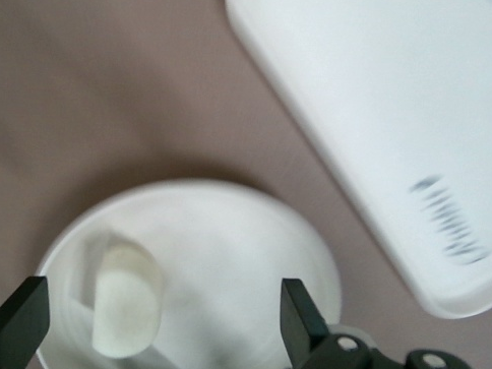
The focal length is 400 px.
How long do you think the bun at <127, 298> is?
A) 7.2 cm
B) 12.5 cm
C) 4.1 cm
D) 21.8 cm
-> A
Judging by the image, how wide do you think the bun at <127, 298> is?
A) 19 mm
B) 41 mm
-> B
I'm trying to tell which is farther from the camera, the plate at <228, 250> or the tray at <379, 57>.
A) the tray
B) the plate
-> B
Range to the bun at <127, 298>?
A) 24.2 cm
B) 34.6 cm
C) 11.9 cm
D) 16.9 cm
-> A
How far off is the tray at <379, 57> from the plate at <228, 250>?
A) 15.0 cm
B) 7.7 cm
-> A
